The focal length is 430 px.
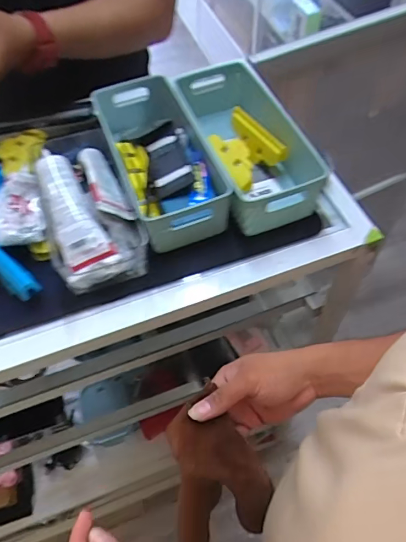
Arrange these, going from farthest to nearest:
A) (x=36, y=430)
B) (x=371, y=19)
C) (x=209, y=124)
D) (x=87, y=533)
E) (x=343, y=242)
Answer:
(x=36, y=430)
(x=371, y=19)
(x=209, y=124)
(x=343, y=242)
(x=87, y=533)

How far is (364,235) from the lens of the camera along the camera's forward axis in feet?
1.64

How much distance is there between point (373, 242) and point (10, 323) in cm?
41.5

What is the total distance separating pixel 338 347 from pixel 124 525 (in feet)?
3.66

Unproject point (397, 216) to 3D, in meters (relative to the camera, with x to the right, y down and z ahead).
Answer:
(0.800, -0.225, 1.780)

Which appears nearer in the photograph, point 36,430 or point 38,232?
point 38,232

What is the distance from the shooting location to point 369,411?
0.28 meters

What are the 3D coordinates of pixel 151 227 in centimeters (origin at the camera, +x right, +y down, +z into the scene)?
(-5.4, -4.6, 45.2)

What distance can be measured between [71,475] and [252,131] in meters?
0.94

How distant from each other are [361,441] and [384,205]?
1.64 metres

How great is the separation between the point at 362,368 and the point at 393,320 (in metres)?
1.26

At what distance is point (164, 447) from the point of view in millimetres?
1111

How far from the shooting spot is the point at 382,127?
3.311 feet

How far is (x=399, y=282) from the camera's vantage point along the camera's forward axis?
1678mm

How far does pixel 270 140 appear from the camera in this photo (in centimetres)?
51.6

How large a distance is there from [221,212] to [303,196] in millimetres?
92

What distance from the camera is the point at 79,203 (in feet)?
1.54

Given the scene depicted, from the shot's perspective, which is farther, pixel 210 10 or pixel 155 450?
pixel 210 10

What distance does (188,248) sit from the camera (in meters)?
0.51

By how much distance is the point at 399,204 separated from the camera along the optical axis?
1779mm

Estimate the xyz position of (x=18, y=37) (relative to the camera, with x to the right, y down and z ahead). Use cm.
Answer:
(-22.0, -27.9, 51.7)

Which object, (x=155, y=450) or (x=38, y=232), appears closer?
(x=38, y=232)

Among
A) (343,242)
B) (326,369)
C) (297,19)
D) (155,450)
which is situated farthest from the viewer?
(297,19)
